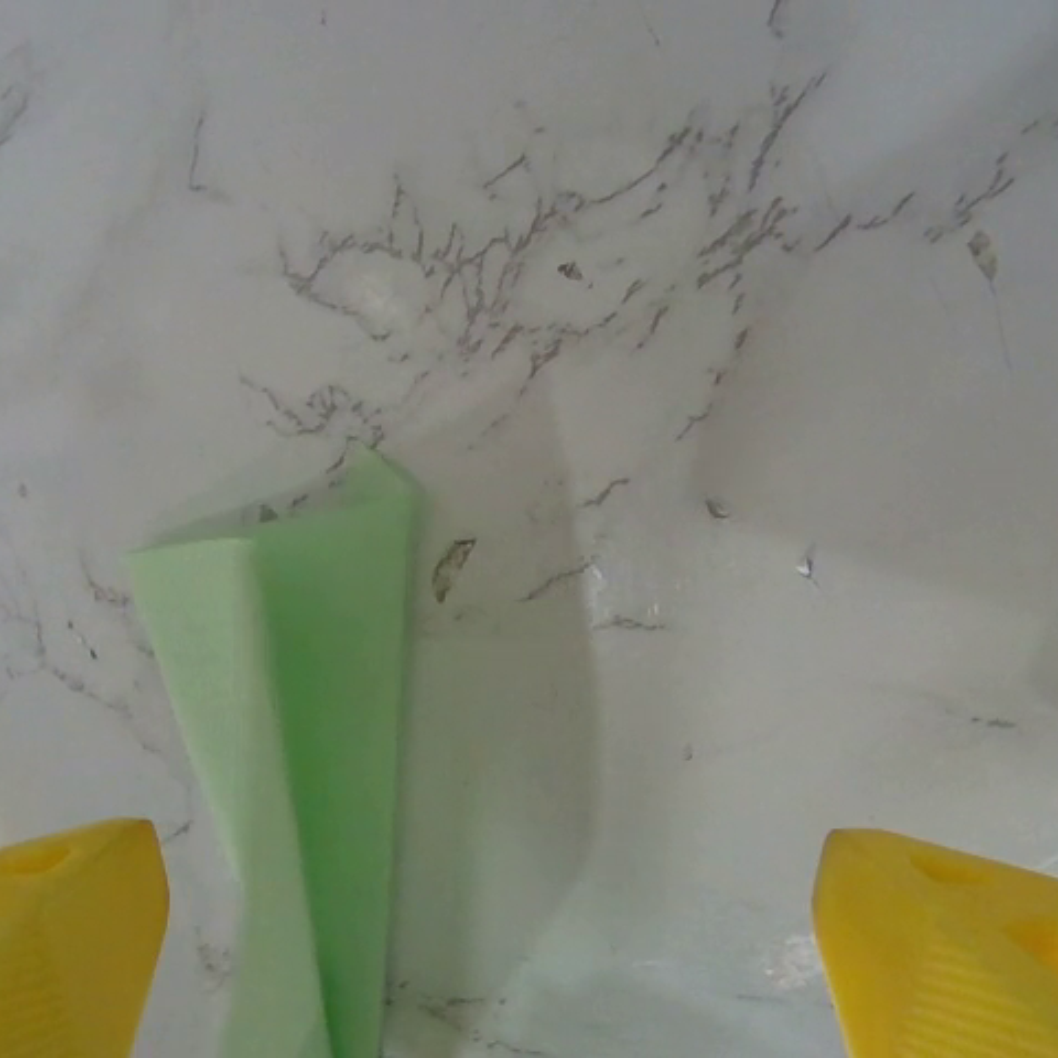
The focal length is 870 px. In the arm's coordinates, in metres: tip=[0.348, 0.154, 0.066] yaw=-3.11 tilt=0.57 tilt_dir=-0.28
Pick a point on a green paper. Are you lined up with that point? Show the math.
Green paper: at (274, 622)
Going straight down, the gripper lands at: (672, 688)
Offset right in the image ≈ -0.082 m
Offset up in the image ≈ -0.003 m
Image right, in the arm's axes = (cos(yaw), sin(yaw)) = (cos(-3.11), sin(-3.11)) = (-1.000, -0.032)
Image up, in the arm's axes = (-sin(yaw), cos(yaw)) = (0.032, -1.000)
Move = offset right × image right + offset up × image up = -0.082 × (-1.000, -0.032) + (-0.003) × (0.032, -1.000) = (0.082, 0.006) m
New position = tip + move = (0.348, 0.154) + (0.082, 0.006) = (0.430, 0.160) m
Distance to move = √(0.082² + 0.006²) = 0.082 m
Lined up (within 0.02 m)? 0.082 ≥ 0.02, so no
